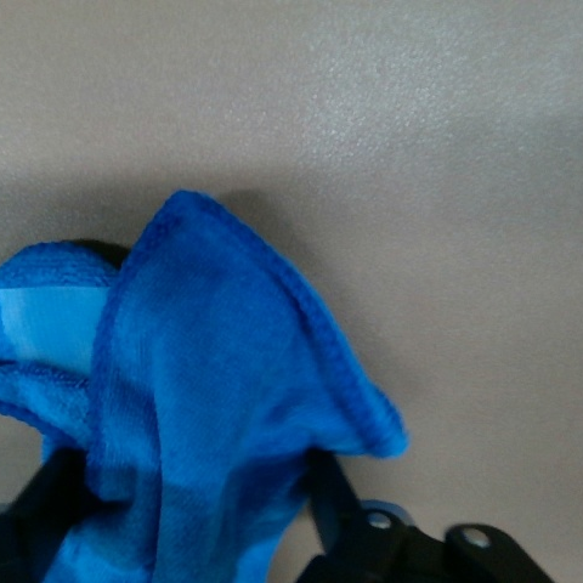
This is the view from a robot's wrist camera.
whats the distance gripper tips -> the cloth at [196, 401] 6.1 cm.
